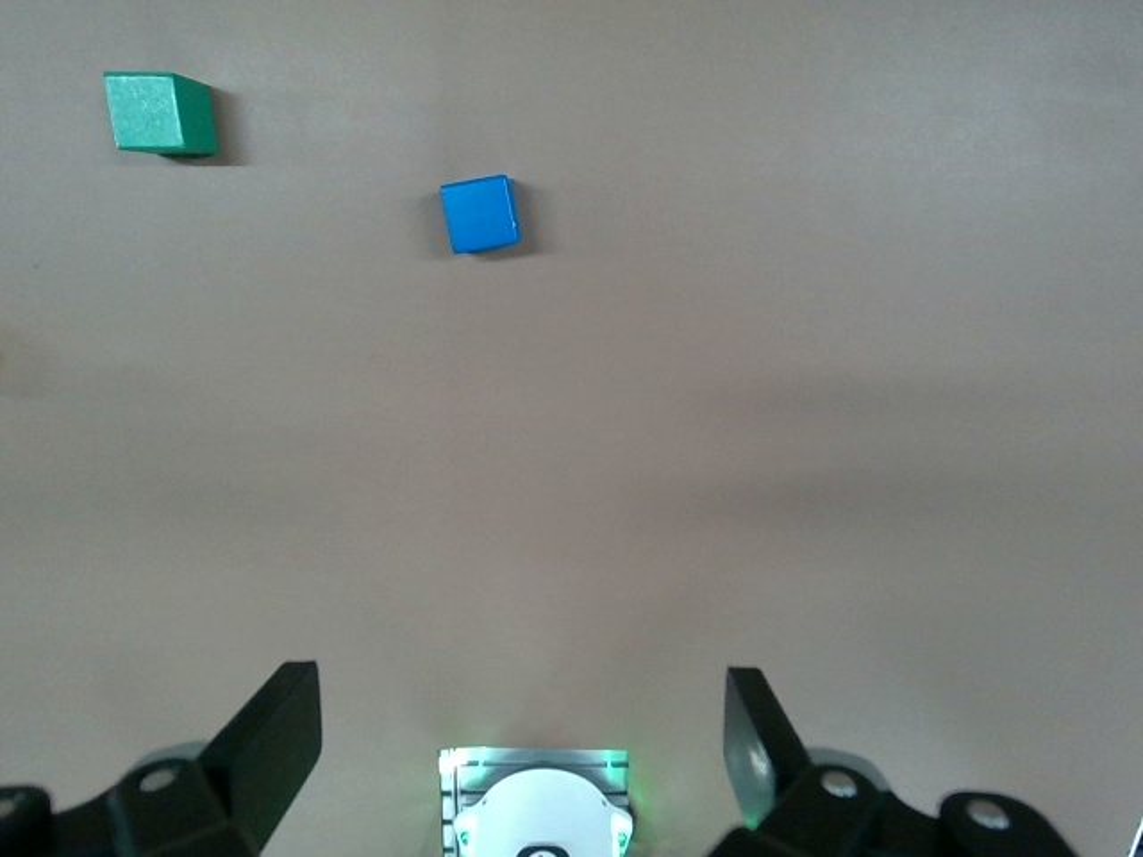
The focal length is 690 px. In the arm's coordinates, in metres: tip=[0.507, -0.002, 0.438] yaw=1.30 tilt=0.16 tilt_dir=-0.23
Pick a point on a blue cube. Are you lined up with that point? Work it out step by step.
Blue cube: pixel (477, 204)
Where the gripper would land: (554, 358)
Gap right in the image: about -0.052 m
Gap up in the image: about 0.124 m
Image right, in the arm's axes = (cos(yaw), sin(yaw)) = (cos(1.30), sin(1.30)) = (0.267, 0.964)
Image up, in the arm's axes = (-sin(yaw), cos(yaw)) = (-0.964, 0.267)
Move = gap right * image right + gap up * image up = -0.052 * (0.267, 0.964) + 0.124 * (-0.964, 0.267) = (-0.133, -0.017) m
Goal = tip + move = (0.507, -0.002) + (-0.133, -0.017) = (0.374, -0.019) m
Length of the move = sqrt((-0.133)^2 + (-0.017)^2) = 0.134 m
Lined up (within 0.02 m)? 0.134 >= 0.02, so no
